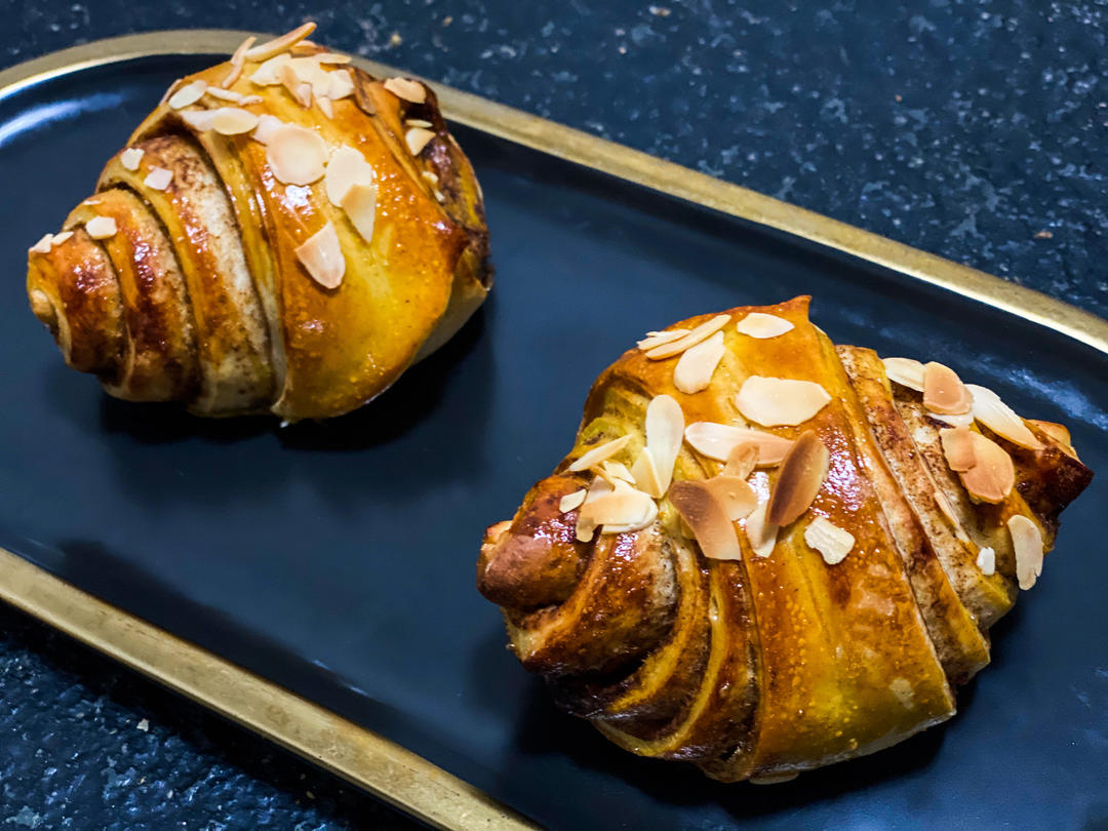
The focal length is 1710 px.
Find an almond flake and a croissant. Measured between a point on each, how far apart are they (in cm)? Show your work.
Almond flake: pixel (731, 439), depth ≈ 29.8 cm
Croissant: pixel (775, 545), depth ≈ 29.1 cm
Offset in the image plane ≈ 1.9 cm
Depth offset = 29.8 - 29.1 = 0.7 cm
Distance = sqrt(offset in the image plane^2 + depth offset^2) = sqrt(1.9^2 + 0.7^2) = 2.0 cm
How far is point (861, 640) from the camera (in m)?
0.291
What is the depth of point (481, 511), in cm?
35.9
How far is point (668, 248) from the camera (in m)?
0.390
